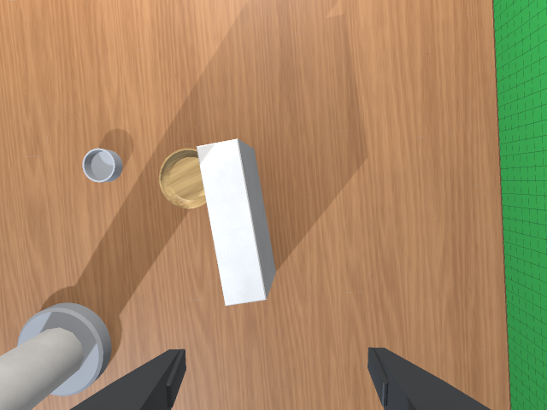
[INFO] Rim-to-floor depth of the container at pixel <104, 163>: 0.013 metres
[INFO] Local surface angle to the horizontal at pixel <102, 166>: 0 degrees
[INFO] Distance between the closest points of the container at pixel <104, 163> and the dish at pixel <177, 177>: 0.042 metres
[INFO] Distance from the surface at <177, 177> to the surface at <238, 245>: 0.130 metres
